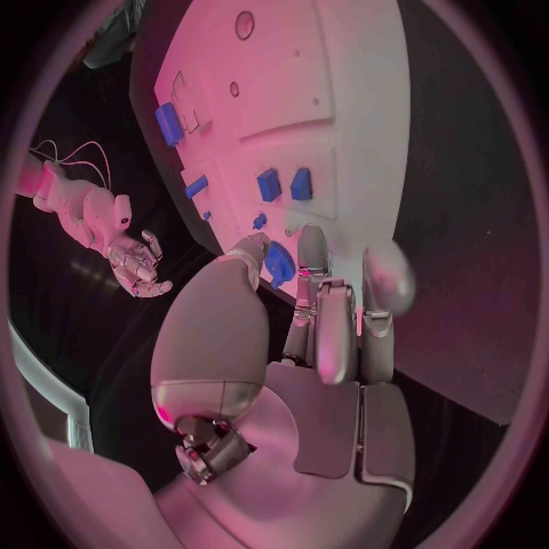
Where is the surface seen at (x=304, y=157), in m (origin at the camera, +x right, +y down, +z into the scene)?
(0.023, -0.076, 0.112)

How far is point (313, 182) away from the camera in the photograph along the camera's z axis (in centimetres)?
12.0

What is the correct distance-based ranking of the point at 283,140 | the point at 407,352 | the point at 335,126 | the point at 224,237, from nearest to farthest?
the point at 335,126
the point at 283,140
the point at 407,352
the point at 224,237

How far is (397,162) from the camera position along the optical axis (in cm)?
7.4

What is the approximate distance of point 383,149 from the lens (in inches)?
2.96

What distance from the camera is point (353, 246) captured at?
14.0cm

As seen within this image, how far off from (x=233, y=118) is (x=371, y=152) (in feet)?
0.430

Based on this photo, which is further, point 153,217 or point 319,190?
point 153,217

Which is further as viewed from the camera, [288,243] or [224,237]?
[224,237]

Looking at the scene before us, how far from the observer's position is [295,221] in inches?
6.75

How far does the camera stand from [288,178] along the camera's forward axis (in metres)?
0.134

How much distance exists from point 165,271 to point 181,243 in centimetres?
20.1

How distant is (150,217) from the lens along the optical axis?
2.352 feet

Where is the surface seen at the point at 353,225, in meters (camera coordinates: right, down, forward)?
(0.069, -0.035, 0.127)

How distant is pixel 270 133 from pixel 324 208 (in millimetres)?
76

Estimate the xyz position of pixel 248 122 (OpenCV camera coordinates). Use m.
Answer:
(-0.026, -0.115, 0.120)

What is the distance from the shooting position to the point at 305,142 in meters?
0.107

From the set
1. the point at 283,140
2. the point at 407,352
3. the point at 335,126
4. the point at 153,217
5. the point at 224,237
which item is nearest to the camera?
the point at 335,126

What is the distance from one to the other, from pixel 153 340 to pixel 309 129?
0.967m

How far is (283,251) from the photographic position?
213 millimetres

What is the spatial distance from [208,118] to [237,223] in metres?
0.146

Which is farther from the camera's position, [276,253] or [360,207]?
[276,253]

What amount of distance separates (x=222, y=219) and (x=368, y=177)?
0.263 m
